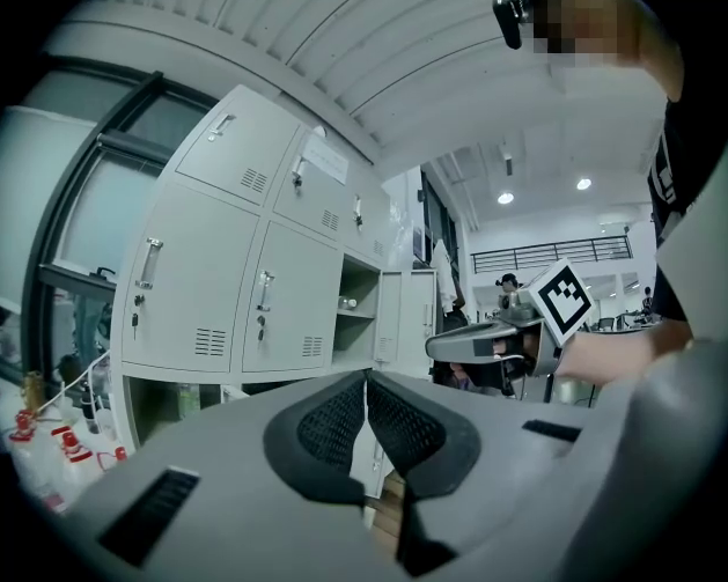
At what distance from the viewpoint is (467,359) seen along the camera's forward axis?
0.167 metres

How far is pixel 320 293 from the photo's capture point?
577 millimetres

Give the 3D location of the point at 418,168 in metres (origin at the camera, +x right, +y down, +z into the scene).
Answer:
(0.975, -2.205, 2.677)

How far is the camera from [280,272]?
0.478 meters

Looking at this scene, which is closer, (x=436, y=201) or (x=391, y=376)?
(x=391, y=376)

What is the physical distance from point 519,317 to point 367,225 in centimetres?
73.2

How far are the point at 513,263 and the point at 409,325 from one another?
6.678 m

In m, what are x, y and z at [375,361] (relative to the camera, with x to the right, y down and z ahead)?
(0.054, 0.331, 0.785)

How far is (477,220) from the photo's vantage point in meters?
5.779

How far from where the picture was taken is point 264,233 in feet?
1.452

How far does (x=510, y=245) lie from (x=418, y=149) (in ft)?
19.519

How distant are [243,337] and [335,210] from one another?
1.770 ft

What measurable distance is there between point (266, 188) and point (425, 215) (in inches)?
142.69

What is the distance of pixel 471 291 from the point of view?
537.4 cm

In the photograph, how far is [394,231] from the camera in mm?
1132

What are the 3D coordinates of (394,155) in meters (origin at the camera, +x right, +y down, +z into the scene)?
(0.306, -1.386, 1.505)

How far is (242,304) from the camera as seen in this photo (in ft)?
1.300

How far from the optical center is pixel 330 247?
0.619 metres

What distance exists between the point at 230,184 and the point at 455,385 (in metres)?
2.002

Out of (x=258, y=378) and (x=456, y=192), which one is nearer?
(x=258, y=378)

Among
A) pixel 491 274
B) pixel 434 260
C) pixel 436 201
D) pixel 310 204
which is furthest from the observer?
pixel 491 274

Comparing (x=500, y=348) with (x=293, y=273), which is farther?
(x=293, y=273)

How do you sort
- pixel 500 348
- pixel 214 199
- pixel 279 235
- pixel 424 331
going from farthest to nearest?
pixel 424 331, pixel 279 235, pixel 214 199, pixel 500 348
